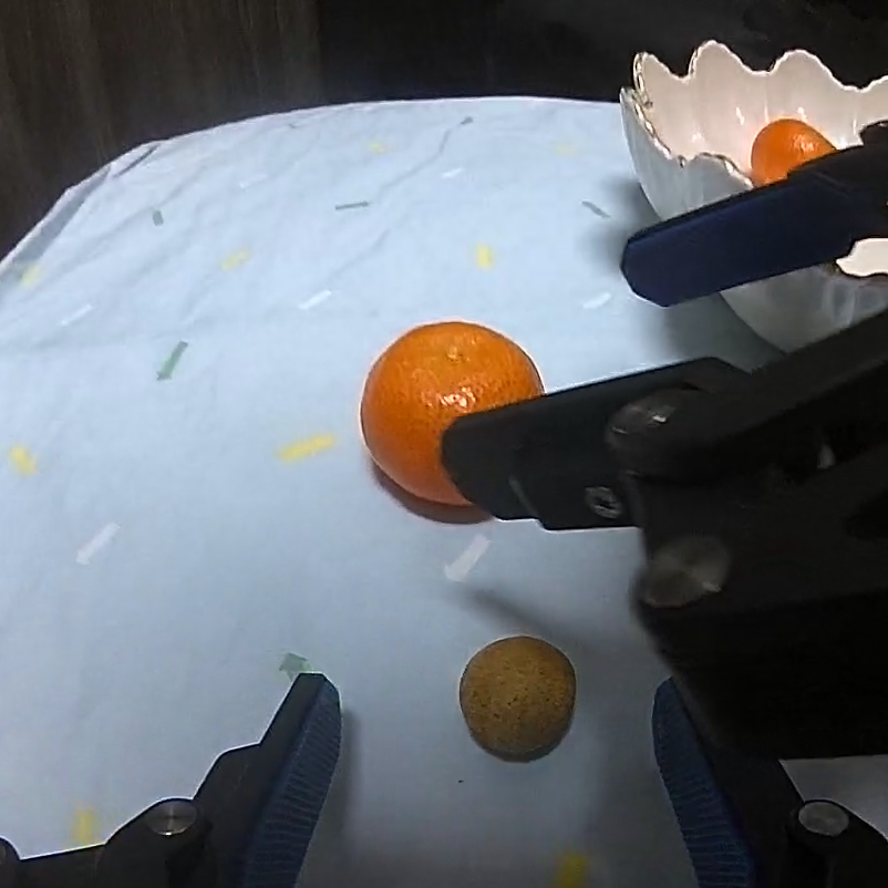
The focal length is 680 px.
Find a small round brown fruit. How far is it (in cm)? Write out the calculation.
Location: (517, 698)
Edge pixels: (517, 636), (517, 762)
Size in the image = 762 - 636 = 126 px
Actual size ≈ 2.4 cm
Depth = focal length × actual size / size in the image = 680 × 2.4 / 126 = 13.0 cm
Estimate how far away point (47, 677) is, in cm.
12.9
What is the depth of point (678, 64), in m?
0.425
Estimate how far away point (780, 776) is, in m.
0.082
